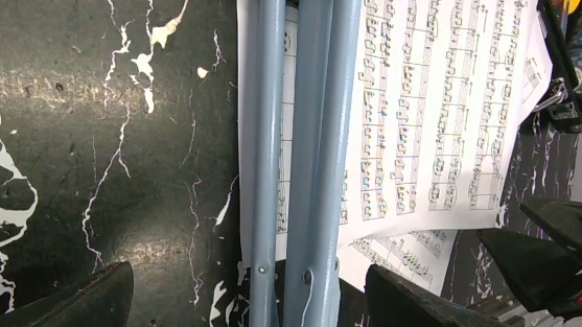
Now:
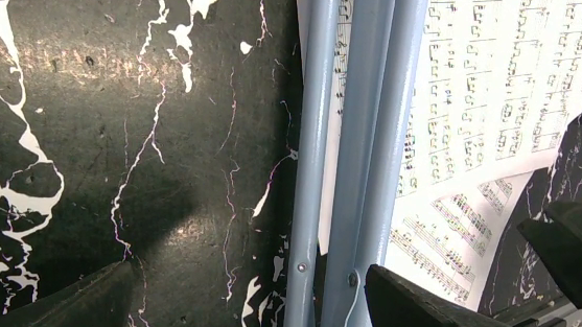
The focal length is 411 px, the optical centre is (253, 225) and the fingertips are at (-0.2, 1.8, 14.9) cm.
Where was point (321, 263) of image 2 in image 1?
[280, 268]
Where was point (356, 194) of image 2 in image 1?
[308, 200]
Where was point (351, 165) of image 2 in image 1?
[301, 175]
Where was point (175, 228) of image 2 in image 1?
[142, 236]
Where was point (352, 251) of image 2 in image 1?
[305, 251]
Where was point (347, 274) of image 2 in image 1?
[302, 272]
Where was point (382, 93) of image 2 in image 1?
[323, 113]
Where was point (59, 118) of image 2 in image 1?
[32, 138]
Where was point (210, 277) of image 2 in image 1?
[177, 282]
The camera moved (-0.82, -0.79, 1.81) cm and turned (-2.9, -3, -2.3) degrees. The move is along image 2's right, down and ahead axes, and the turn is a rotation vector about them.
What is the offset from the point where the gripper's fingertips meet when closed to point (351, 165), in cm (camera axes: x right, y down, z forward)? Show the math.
In image 1: (301, 175)
Lens distortion: small
Without the rotation = (301, 175) rotated by (2.9, 3, 2.3) degrees = (326, 156)
Shift in x = 326 - 351 = -25 px
Pixels from centre = 326 - 253 = 73 px
Depth = (focal length * move right - pixels from centre * move ahead) / shift = (411 * (-0.82) - 73 * 1.81) / (-25) = (-337.02 - 132.13) / (-25) = -469.15 / (-25) = 18.8 cm
Right of the camera = (x - centre x) * depth / focal length = (351 - 253) * 18.8 / 411 = 4.5 cm
Down from the camera = (y - centre y) * depth / focal length = (165 - 225) * 18.8 / 411 = -2.7 cm
Offset = (right, down, depth) - fingertips = (4.5, -2.7, 18.8) - (-0.2, 1.8, 14.9) = (4.7, -4.5, 3.9) cm
Between the fingers? no
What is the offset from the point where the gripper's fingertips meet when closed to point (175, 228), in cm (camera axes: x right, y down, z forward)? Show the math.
In image 1: (142, 236)
Lens distortion: small
Without the rotation = (142, 236) rotated by (2.9, 3, 2.3) degrees = (165, 211)
Shift in y = 211 - 228 = -17 px
Pixels from centre = 211 - 225 = -14 px
Depth = (focal length * move down - pixels from centre * move ahead) / shift = (411 * (-0.79) - (-14) * 1.81) / (-17) = (-324.69 - (-25.34)) / (-17) = -299.35 / (-17) = 17.6 cm
Right of the camera = (x - centre x) * depth / focal length = (175 - 253) * 17.6 / 411 = -3.3 cm
Down from the camera = (y - centre y) * depth / focal length = (228 - 225) * 17.6 / 411 = 0.1 cm
Offset = (right, down, depth) - fingertips = (-3.3, 0.1, 17.6) - (-0.2, 1.8, 14.9) = (-3.1, -1.7, 2.7) cm
Between the fingers? no
